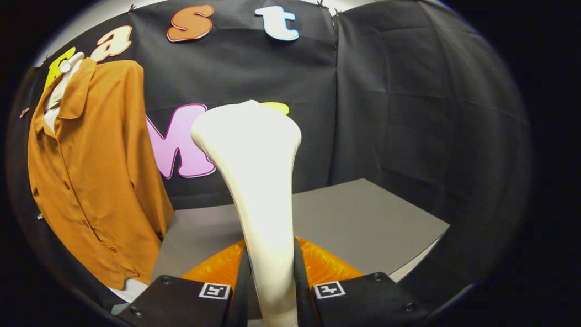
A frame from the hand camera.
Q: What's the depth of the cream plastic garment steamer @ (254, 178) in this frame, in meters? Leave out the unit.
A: 0.115
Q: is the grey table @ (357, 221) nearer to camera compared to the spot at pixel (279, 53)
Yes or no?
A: yes
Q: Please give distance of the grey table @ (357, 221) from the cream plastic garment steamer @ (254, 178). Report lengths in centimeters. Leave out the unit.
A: 27.2
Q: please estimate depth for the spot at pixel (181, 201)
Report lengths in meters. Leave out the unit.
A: 0.659
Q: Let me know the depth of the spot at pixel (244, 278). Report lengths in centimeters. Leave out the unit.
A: 8.1
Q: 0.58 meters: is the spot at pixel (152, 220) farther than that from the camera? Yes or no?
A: no
